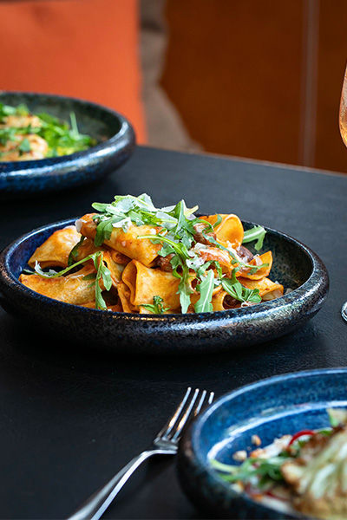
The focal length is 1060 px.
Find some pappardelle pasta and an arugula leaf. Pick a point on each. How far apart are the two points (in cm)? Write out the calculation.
Pappardelle pasta: pixel (152, 262), depth ≈ 75.7 cm
Arugula leaf: pixel (253, 470), depth ≈ 54.8 cm
Offset in the image plane ≈ 12.2 cm
Depth offset = 75.7 − 54.8 = 20.9 cm
Straight-line distance = √(offset in the image plane² + depth offset²) = √(12.2² + 20.9²) = 24.2 cm
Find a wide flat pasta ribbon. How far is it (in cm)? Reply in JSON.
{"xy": [127, 240], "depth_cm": 74.7}
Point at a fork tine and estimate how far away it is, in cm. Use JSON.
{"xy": [174, 416], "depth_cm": 63.3}
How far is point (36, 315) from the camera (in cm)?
70.6
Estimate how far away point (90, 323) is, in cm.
68.5
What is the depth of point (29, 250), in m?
0.84
